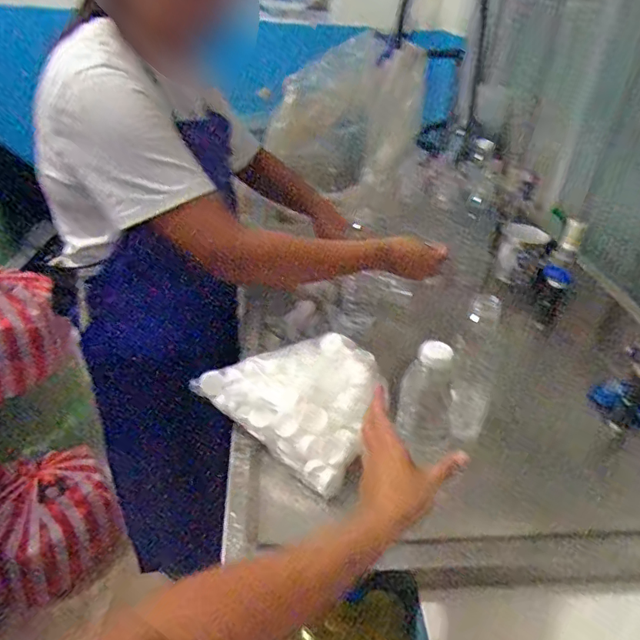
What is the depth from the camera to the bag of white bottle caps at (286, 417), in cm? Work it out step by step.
Opposite edges: (203, 373), (340, 489)
Real size parallel to the image plane ~ 23.2 cm
Apparent size = sqrt((340 - 203)**2 + (489 - 373)**2) = 180 px
Focal length ~ 520 px
Distance from the camera = focal length * real size / apparent size = 520 * 23.2 / 180 = 67.0 cm
